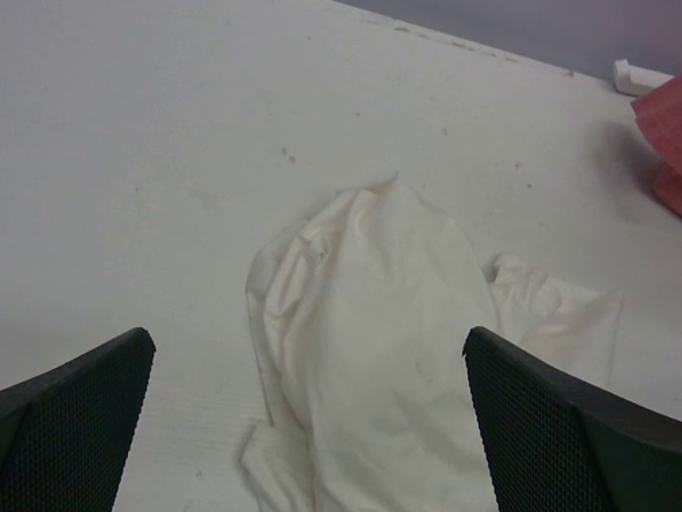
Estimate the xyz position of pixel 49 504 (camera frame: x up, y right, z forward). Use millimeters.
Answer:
(-46, -54, 93)

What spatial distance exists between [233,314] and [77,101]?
24.1cm

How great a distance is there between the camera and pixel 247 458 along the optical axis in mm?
361

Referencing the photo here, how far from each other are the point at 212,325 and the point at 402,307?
148 mm

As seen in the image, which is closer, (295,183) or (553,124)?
(295,183)

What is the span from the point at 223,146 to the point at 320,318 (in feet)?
0.688

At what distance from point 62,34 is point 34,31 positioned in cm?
2.4

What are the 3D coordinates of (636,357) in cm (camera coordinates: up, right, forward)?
(-10.0, 29.0, 51.4)

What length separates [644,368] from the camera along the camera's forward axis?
0.510 m

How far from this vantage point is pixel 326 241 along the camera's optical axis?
41.4 cm

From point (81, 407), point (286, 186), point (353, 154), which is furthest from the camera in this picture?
point (353, 154)

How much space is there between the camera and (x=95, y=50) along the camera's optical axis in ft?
1.627

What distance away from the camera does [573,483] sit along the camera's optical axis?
8.6 centimetres

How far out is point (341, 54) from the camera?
0.589 m

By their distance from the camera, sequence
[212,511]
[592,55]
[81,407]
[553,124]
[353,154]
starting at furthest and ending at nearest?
[592,55]
[553,124]
[353,154]
[212,511]
[81,407]

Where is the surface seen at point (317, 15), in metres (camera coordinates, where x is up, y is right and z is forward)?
(0.274, -0.027, 0.607)

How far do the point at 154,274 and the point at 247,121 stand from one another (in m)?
0.182

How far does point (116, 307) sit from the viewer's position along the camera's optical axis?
391 millimetres

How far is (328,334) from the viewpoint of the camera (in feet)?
1.186

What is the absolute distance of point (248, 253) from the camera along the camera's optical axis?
1.455 feet

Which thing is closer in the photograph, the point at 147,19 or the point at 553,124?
the point at 147,19

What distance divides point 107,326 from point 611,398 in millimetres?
364

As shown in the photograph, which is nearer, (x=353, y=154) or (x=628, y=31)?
(x=353, y=154)
